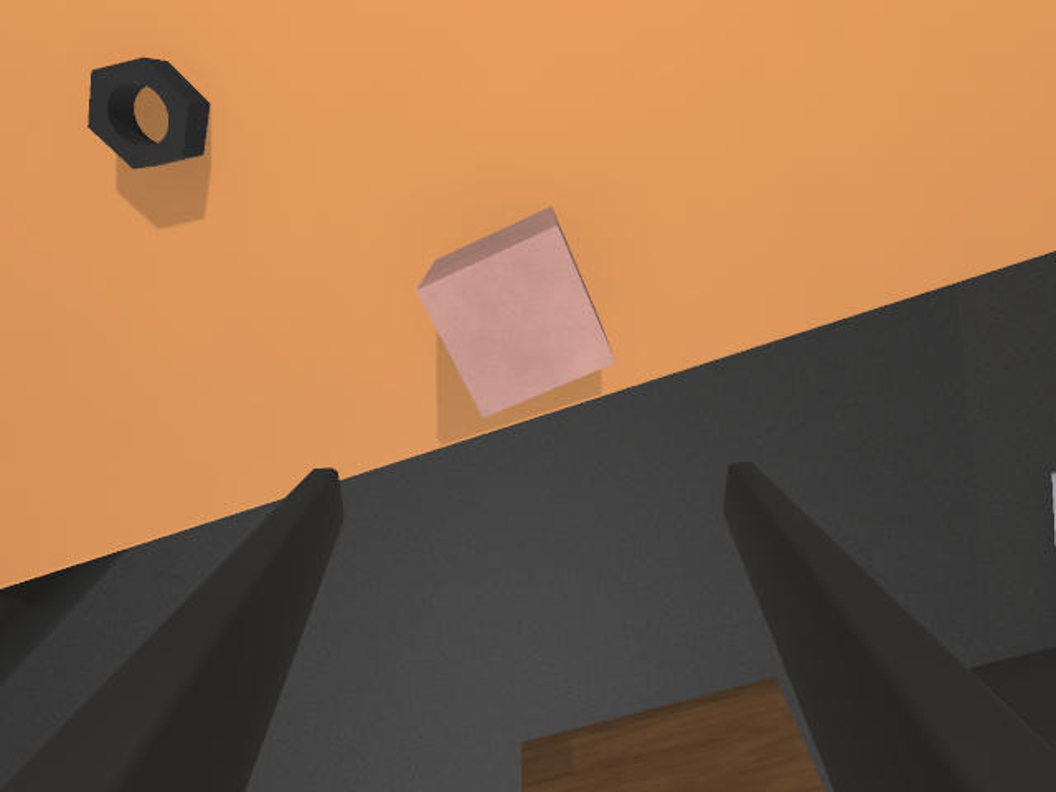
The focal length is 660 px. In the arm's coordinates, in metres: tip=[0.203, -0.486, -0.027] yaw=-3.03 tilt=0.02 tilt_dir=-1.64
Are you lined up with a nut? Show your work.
Nut: pixel (122, 121)
Going straight down, the gripper lands at: (530, 382)
Gap right in the image ≈ -0.142 m
Gap up in the image ≈ 0.085 m
Image right, in the arm's axes = (cos(yaw), sin(yaw)) = (cos(-3.03), sin(-3.03)) = (-0.994, -0.111)
Image up, in the arm's axes = (-sin(yaw), cos(yaw)) = (0.111, -0.994)
Move = gap right × image right + gap up × image up = -0.142 × (-0.994, -0.111) + 0.085 × (0.111, -0.994) = (0.151, -0.069) m
New position = tip + move = (0.203, -0.486) + (0.151, -0.069) = (0.354, -0.555) m
Length of the move = √(0.151² + (-0.069)²) = 0.166 m
Lined up (within 0.02 m)? 0.166 ≥ 0.02, so no
